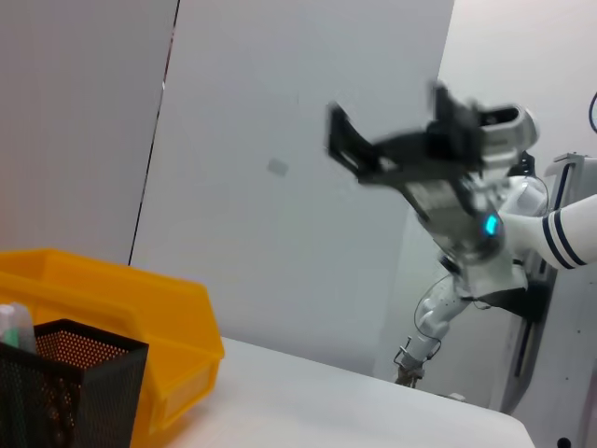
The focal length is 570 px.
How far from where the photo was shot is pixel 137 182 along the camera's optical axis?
86.1 cm

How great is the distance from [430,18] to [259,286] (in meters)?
0.453

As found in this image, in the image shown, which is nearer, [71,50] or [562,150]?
[71,50]

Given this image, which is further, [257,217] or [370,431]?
[257,217]

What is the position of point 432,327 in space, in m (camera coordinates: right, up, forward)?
(0.459, -0.332, 1.874)

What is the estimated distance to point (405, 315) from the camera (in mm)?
2482

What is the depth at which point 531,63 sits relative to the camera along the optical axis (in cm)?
237.2

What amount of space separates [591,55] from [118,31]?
221.8 cm

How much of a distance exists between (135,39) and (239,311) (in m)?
0.410

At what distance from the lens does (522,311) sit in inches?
73.43

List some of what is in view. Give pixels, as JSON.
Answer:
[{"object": "trash can", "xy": [122, 299]}]

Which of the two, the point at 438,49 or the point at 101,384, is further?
the point at 438,49

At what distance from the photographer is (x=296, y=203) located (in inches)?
32.97

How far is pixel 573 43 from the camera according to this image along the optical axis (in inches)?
92.68

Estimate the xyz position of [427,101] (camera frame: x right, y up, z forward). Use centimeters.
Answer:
(19.1, 17.7, 80.8)

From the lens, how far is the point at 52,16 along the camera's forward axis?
2.041 feet

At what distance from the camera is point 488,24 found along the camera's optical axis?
7.871ft

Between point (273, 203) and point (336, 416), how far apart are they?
13.19 inches
